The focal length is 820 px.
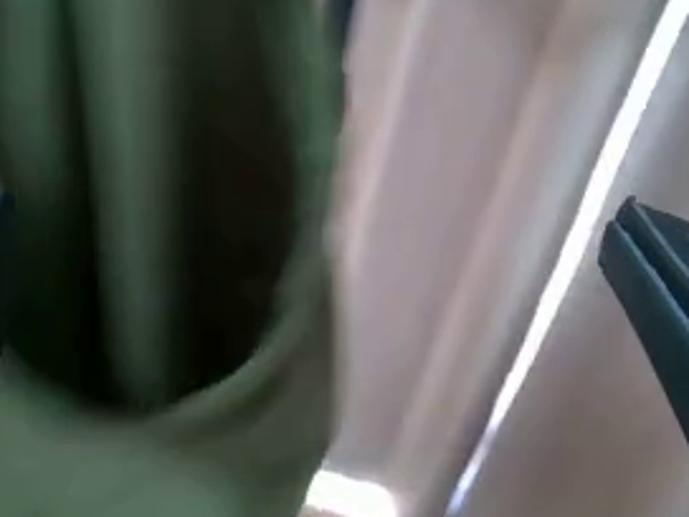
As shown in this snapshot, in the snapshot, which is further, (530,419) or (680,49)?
(530,419)

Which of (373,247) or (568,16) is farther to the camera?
(373,247)

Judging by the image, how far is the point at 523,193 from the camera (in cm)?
75.9

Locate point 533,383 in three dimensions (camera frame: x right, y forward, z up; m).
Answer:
(0.188, 0.852, -0.127)

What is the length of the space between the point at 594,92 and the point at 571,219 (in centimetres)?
11.7

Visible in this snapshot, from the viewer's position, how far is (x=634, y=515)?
2.777 feet

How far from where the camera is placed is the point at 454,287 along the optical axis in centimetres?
85.9

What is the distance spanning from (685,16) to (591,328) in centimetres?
29.2

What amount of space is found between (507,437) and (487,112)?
1.187 ft

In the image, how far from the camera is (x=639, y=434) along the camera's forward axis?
799mm

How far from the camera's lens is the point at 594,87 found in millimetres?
673

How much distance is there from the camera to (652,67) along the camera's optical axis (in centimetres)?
64.0

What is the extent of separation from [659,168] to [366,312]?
39.3cm

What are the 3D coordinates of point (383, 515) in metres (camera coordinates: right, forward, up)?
(0.052, 1.120, -0.348)

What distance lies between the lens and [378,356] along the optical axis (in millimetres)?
985

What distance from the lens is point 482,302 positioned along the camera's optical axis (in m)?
0.845

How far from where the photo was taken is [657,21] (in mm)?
621

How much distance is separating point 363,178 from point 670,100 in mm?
327

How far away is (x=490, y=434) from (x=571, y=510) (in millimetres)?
113

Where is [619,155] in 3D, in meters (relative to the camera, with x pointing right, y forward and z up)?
(0.219, 0.687, 0.082)
